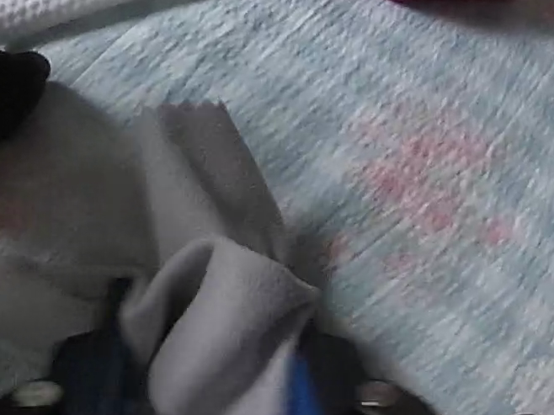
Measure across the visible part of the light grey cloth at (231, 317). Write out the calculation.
Physical size ≈ 3.9 cm
Endpoints: (122, 308), (305, 323)
Size in the image = √((305 - 122)² + (323 - 308)²) = 184 px
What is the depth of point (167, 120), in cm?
13.5
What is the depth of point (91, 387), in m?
0.083
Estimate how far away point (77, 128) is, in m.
0.148
